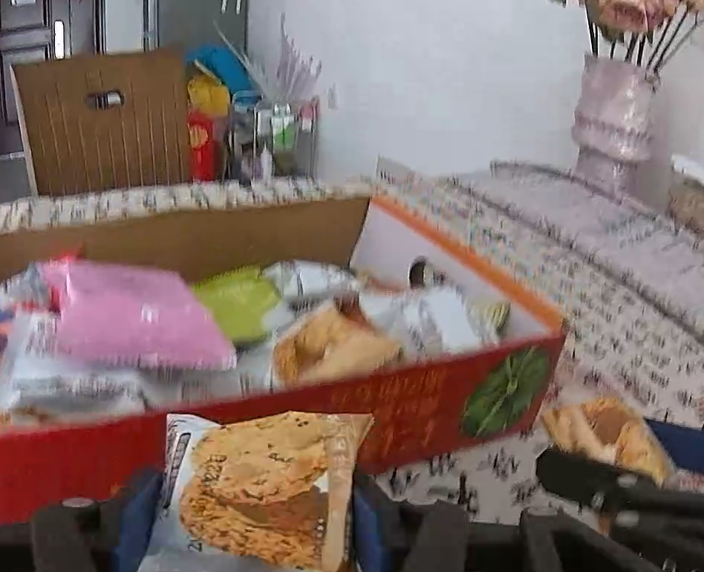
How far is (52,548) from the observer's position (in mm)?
71

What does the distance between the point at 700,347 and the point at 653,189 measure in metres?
0.448

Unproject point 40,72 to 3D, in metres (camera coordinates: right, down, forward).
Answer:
(-0.614, -0.460, 0.953)

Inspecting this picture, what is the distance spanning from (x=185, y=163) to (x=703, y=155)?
1.038 meters

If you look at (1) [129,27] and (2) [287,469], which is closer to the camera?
(2) [287,469]

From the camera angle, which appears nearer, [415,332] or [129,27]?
[415,332]

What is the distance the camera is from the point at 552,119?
3.420ft

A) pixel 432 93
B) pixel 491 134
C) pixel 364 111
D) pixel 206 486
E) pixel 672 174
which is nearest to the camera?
pixel 206 486

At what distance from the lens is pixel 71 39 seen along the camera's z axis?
377.2cm

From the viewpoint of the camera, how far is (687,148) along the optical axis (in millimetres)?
730

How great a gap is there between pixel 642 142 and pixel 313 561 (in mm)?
808

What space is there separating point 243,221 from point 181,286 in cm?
16.2

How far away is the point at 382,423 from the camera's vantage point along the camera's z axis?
241 millimetres

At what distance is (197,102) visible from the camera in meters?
2.512

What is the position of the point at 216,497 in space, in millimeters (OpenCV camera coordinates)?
(-32, 51, 124)

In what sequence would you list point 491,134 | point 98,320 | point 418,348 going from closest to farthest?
point 98,320, point 418,348, point 491,134

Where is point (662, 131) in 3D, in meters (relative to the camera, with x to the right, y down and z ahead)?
(0.502, -0.252, 0.765)

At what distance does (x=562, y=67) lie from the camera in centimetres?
98.3

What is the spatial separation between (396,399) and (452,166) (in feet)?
4.001

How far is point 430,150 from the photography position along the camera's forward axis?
4.775 feet

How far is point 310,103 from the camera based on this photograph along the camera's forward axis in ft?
6.872

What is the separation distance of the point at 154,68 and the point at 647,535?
1.243 metres

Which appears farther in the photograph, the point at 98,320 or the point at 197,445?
the point at 98,320
